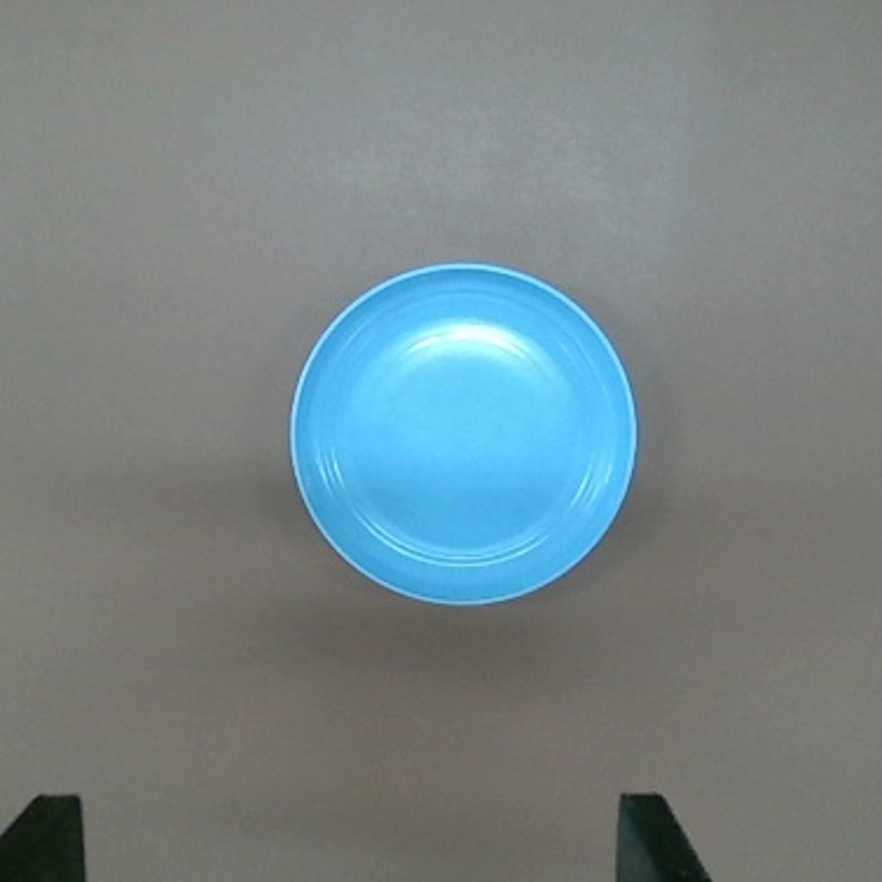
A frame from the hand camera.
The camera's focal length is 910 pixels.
EE vertical move in image to aim at the blue plate at (462, 403): up
approach-axis distance from the jaw tips to the blue plate at (462, 403): 37.7 centimetres
the blue plate at (462, 403) left/right of gripper: right
